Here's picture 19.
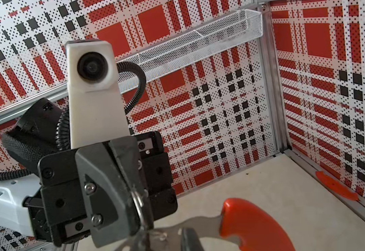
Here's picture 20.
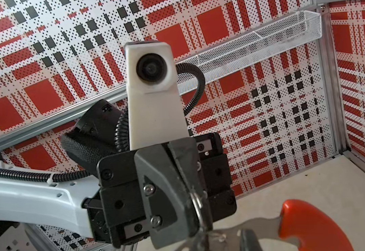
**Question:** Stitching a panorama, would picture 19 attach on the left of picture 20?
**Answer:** No

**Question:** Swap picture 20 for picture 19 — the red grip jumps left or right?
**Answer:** Left

